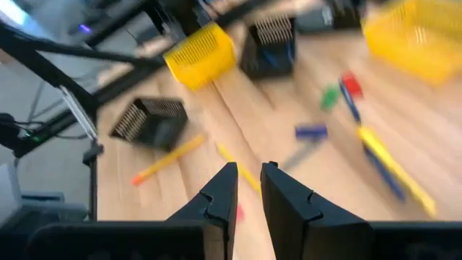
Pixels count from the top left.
- what correction lines the end effector up with the blue crayon at pixel x=393, y=185? horizontal and vertical
[A] 0.203 metres to the left, 0.115 metres down
[B] 0.203 metres to the right, 0.115 metres up
[C] 0.203 metres to the left, 0.115 metres up
[D] 0.203 metres to the right, 0.115 metres down
- D
- How far must you still advance to be level with the blue crayon at pixel x=393, y=185?
[A] 0.087 metres
[B] 0.304 metres
[C] 0.163 metres
- C
